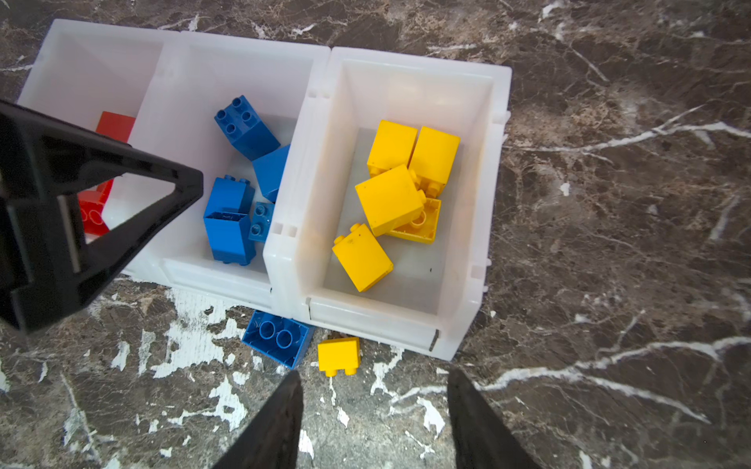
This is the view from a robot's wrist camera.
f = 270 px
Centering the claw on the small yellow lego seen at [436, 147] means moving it 2 inches to the right and 2 inches up.
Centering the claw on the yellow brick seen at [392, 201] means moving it 1 inch to the right and 1 inch up.
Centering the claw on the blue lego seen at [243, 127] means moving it 4 inches to the left and 2 inches up.
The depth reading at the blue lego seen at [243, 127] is 9 inches.
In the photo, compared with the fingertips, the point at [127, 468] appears lower.
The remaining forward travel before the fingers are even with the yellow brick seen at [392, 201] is 4 inches.
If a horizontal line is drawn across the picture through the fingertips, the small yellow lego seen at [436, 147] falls above it.
